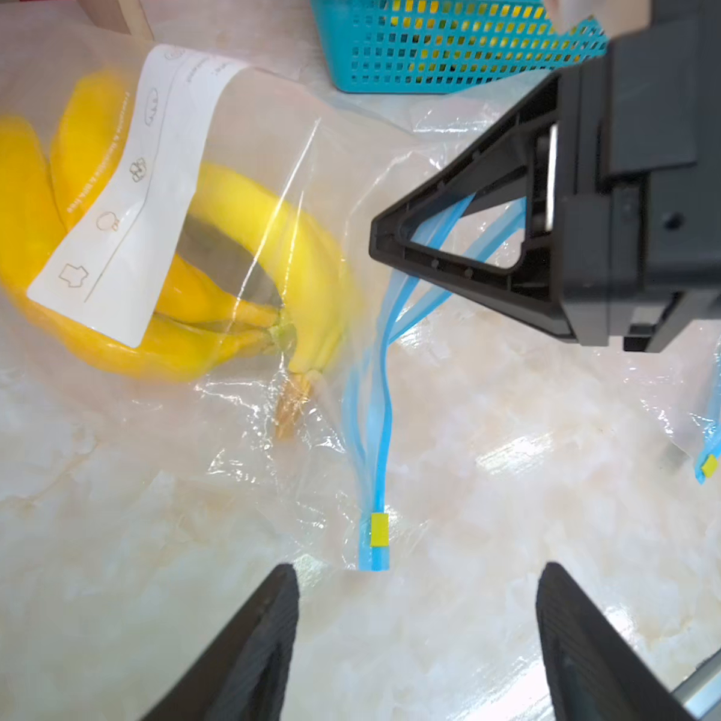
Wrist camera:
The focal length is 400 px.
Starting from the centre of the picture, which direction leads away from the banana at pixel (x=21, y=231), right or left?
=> right
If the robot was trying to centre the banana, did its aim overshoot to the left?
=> no
